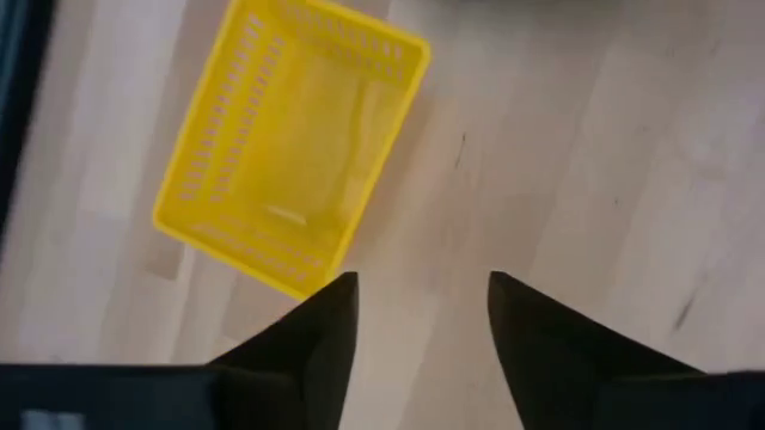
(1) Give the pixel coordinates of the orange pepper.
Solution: I can't see the orange pepper here.
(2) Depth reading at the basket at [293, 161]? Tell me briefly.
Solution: 26.9 cm or so.
